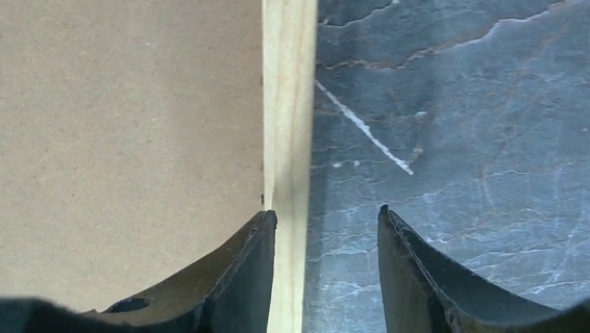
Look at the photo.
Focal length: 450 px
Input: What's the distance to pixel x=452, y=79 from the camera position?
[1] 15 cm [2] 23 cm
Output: 1
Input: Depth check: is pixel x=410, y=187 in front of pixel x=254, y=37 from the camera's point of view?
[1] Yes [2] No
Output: 2
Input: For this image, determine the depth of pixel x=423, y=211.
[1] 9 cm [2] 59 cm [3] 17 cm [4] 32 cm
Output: 3
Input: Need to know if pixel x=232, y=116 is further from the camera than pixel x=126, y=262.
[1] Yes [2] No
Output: 2
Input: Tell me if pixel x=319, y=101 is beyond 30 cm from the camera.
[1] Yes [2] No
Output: 2
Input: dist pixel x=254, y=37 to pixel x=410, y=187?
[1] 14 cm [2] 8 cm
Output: 2
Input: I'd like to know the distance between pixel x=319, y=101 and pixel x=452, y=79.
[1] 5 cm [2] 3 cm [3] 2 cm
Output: 1
